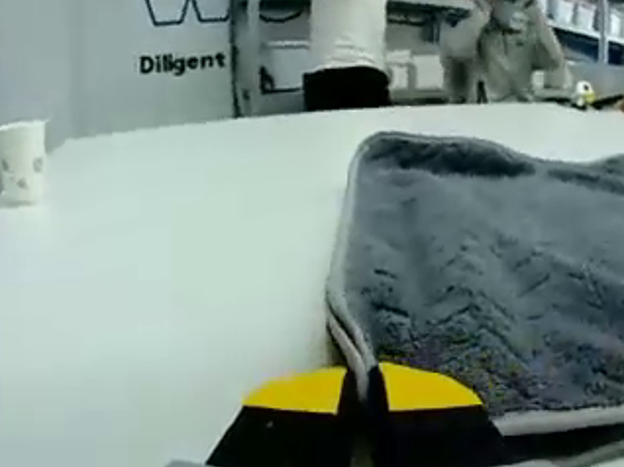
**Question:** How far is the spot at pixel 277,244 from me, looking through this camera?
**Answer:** about 11.0 inches

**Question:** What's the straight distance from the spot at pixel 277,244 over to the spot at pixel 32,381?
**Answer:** about 7.1 inches

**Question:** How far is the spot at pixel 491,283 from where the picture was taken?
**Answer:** about 6.7 inches

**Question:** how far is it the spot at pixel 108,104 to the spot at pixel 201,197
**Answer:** about 90.3 inches

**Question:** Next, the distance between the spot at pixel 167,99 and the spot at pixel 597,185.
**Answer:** about 98.3 inches

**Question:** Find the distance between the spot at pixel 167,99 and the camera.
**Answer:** about 93.6 inches

